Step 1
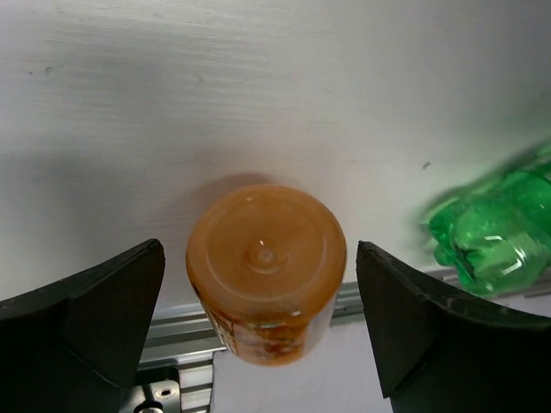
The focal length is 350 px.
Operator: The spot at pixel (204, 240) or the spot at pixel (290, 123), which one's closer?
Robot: the spot at pixel (204, 240)
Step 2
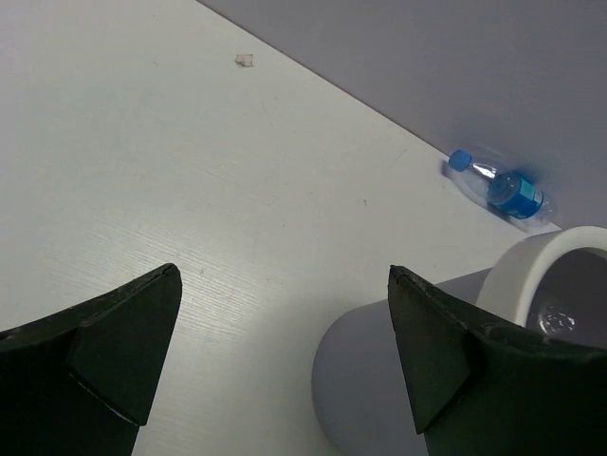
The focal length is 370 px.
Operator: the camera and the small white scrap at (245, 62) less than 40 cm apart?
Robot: no
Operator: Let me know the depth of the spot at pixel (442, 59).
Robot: 50.0 cm
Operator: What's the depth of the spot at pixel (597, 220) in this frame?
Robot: 71.0 cm
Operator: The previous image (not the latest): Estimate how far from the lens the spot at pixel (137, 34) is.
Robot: 12.8 cm
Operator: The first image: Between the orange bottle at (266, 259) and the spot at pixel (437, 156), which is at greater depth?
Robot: the spot at pixel (437, 156)
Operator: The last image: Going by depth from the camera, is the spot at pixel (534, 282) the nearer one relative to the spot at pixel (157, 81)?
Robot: yes
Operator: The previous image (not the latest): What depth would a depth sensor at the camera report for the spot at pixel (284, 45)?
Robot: 14.5 cm
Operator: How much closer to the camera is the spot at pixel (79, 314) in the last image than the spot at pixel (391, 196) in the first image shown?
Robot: 11.9 cm
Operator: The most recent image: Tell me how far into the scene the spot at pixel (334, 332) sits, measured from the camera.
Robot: 44.8 cm
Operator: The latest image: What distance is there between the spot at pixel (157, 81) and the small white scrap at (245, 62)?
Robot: 13.0 cm
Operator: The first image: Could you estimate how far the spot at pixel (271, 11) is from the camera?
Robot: 13.7 cm
